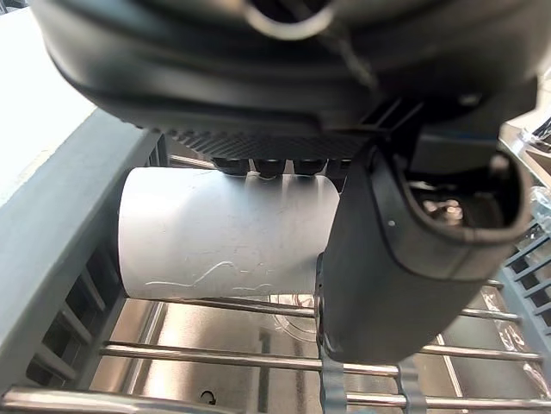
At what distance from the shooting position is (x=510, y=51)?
0.132 ft

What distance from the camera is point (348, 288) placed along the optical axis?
0.069m

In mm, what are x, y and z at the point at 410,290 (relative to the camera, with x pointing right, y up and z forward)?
(27, -15, 56)

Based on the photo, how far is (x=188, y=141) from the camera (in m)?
0.071

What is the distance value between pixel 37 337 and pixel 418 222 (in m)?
0.136

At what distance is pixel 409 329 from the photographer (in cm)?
6.8

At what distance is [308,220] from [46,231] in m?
0.113

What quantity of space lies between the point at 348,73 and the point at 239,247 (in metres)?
0.081

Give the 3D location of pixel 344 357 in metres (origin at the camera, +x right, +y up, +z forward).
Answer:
(0.020, -0.046, 0.087)

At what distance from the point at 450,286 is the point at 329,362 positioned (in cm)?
7.5

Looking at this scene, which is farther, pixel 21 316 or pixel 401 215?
pixel 21 316

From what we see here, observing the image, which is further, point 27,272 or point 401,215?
point 27,272

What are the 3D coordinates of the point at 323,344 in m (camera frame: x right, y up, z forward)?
(0.014, -0.047, 0.097)

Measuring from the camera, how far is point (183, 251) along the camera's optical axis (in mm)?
108

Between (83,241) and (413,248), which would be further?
(83,241)

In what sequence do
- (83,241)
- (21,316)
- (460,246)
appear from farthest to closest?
1. (83,241)
2. (21,316)
3. (460,246)

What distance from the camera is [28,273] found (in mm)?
100

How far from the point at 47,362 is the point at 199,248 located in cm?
7.5

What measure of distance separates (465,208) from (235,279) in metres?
0.088

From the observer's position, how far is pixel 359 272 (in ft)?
0.205

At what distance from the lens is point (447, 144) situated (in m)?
0.049

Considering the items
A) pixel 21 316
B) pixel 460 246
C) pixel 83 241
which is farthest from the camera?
pixel 83 241

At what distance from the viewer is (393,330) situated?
2.74 inches
